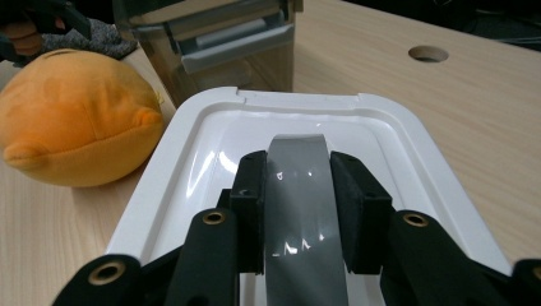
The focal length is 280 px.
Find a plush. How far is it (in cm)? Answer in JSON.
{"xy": [82, 121], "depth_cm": 20.8}
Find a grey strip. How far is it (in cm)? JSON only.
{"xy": [305, 276], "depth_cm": 7.3}
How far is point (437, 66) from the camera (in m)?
0.35
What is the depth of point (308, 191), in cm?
8.4
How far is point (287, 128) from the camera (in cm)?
18.0
